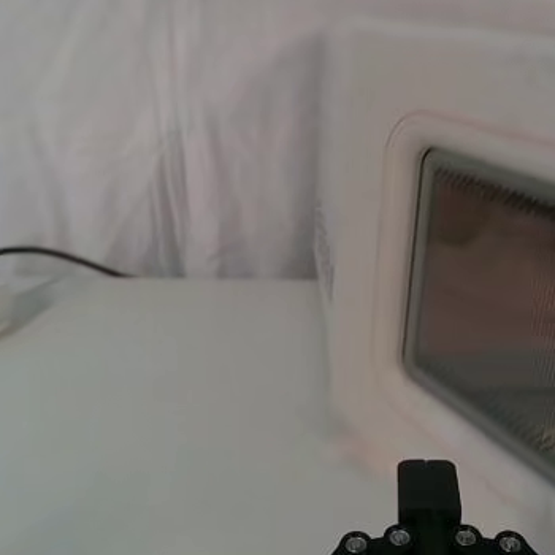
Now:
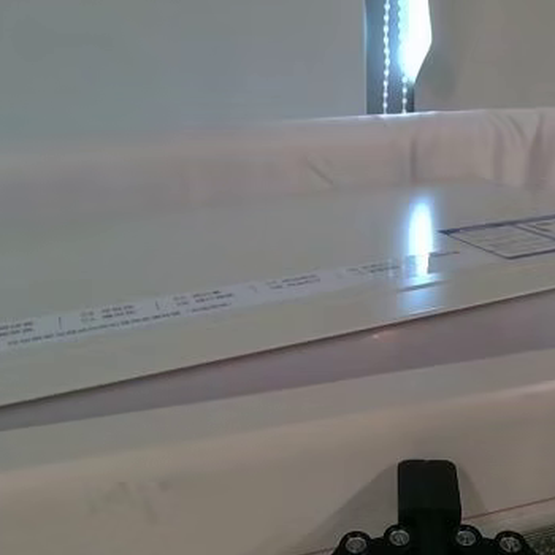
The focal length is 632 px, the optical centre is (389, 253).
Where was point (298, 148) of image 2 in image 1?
out of view
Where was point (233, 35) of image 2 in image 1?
out of view
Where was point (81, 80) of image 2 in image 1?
out of view
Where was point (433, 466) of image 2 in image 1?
on the gripper
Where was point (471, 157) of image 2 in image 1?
out of view
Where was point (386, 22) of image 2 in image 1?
out of view
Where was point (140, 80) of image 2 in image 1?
out of view
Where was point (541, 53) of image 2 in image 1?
out of view
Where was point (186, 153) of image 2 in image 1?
out of view
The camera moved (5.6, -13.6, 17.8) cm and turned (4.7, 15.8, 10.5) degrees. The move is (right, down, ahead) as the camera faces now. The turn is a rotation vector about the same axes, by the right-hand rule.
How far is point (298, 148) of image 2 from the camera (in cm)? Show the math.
Same point in image 1: out of view, so can't triangulate
Depth by eye ≈ 51.1 cm
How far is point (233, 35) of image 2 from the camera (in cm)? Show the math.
Same point in image 1: out of view, so can't triangulate
Depth by eye ≈ 70.1 cm
